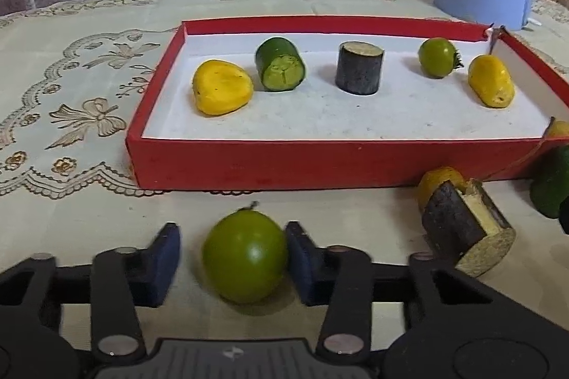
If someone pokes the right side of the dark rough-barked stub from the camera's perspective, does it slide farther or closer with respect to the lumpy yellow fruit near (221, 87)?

closer

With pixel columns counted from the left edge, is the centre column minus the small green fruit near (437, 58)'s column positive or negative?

negative

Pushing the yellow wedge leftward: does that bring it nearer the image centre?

yes

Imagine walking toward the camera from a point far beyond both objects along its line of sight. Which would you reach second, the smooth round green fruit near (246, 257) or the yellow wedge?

the smooth round green fruit

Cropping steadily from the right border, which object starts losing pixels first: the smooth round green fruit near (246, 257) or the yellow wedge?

the yellow wedge

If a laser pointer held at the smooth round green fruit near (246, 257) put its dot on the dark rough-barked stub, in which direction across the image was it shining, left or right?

right

